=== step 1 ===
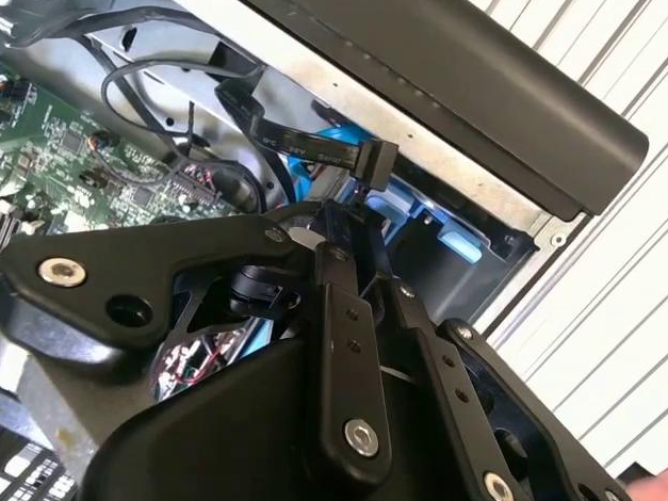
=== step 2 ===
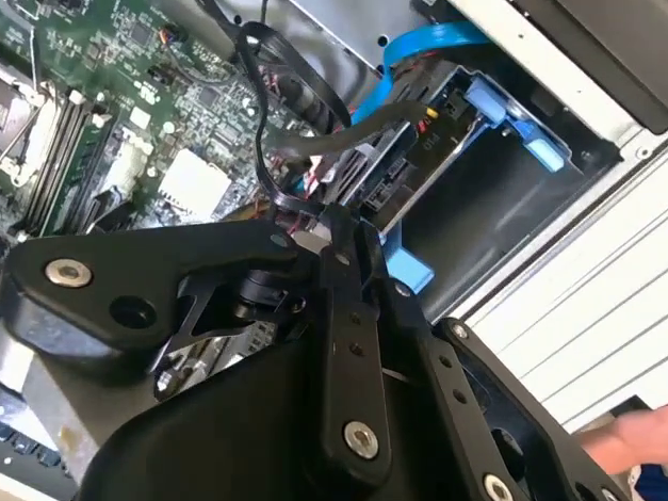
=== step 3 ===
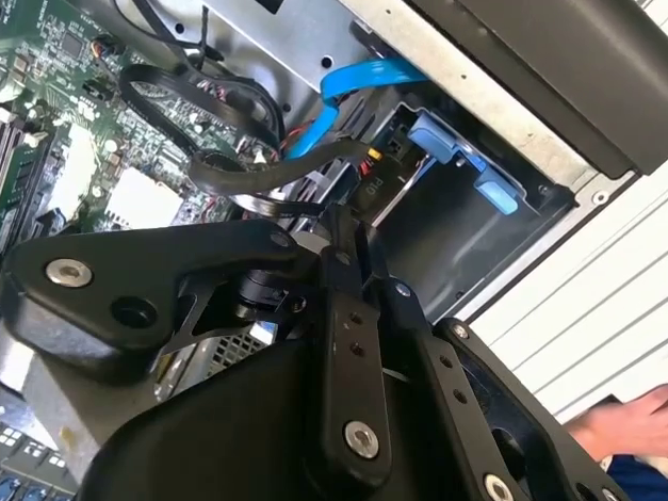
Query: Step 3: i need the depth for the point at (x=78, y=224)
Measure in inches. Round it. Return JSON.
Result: {"answer_in": 13}
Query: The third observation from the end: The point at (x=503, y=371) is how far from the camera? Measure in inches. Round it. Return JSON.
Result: {"answer_in": 4}
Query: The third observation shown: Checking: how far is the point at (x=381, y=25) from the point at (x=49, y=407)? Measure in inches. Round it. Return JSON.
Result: {"answer_in": 5}
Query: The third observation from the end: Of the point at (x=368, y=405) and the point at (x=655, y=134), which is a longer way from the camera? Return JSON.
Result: {"answer": "point at (x=655, y=134)"}
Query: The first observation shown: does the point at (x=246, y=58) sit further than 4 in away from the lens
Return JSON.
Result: {"answer": true}
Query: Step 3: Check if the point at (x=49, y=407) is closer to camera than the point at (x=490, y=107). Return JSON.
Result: {"answer": true}
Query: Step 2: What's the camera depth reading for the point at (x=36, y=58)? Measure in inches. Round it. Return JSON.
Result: {"answer_in": 12}
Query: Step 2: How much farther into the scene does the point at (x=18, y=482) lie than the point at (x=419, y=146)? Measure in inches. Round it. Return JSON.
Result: {"answer_in": 5}
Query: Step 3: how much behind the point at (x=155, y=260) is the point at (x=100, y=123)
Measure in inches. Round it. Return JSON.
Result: {"answer_in": 8}
